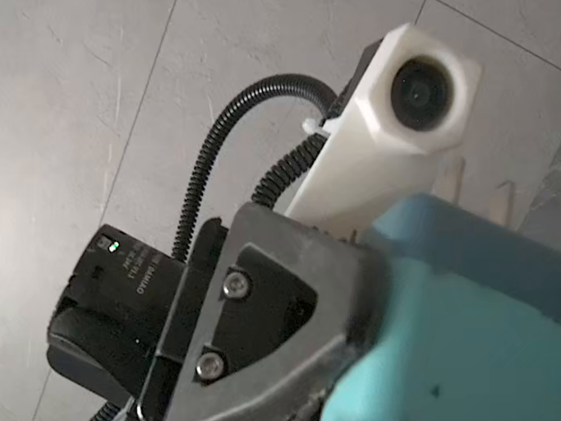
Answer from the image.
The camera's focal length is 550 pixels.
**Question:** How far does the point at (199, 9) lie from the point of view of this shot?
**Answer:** about 62.6 cm

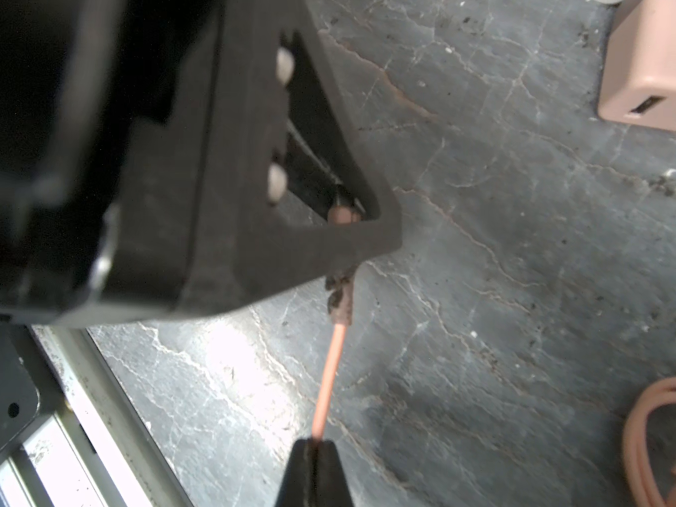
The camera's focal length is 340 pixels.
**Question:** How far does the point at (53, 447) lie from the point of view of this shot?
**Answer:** about 14.6 cm

